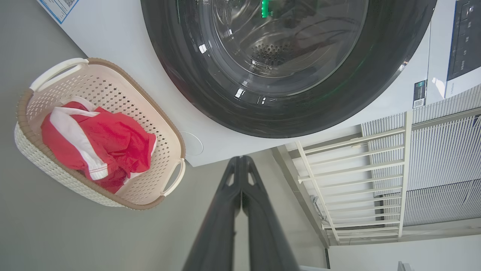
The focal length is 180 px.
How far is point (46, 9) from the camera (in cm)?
37.2
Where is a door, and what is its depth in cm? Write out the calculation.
Position in the image: (180, 56)
Endpoints: (164, 69), (403, 69)
Size in the image = 403 - 164 = 239 px
True size ~ 46.1 cm
Distance from the camera = focal length * true size / size in the image = 180 * 46.1 / 239 = 34.7 cm
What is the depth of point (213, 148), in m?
0.59
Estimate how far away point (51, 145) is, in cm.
25.5
